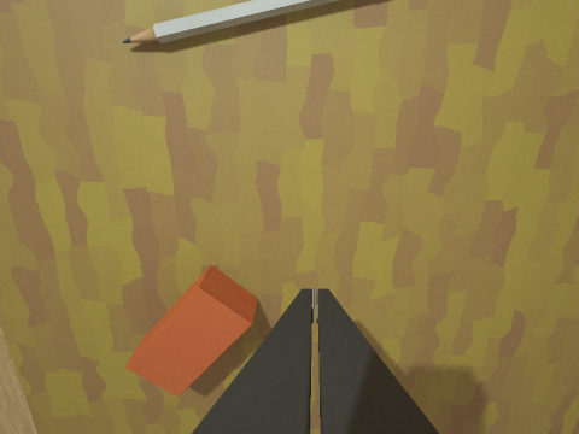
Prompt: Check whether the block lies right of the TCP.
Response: No.

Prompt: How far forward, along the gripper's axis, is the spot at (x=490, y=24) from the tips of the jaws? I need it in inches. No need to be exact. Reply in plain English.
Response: The along-axis distance from the fingertips to the spot at (x=490, y=24) works out to 2 inches.

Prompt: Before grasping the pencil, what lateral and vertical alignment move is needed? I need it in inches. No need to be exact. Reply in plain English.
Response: Depth aside, aligning with the pencil needs a move of 2 inches left and 5 inches up.

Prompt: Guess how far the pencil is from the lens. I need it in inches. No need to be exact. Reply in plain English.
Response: The range from the camera to the pencil is 6 inches.

